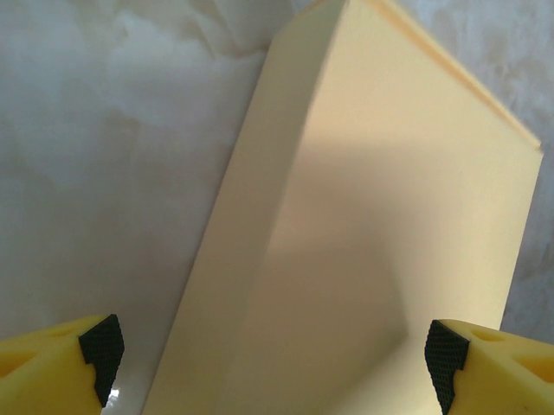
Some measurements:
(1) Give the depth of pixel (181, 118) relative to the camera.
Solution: 10.7 centimetres
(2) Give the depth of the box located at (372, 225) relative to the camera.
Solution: 9.0 centimetres
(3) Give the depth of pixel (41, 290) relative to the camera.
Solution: 9.0 centimetres
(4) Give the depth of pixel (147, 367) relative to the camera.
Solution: 10.4 centimetres
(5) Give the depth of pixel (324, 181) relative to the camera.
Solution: 8.3 centimetres
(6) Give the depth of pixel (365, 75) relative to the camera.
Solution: 8.6 centimetres
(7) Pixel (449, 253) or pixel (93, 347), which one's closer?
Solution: Pixel (93, 347)
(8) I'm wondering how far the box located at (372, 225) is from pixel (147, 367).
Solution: 8.0 centimetres
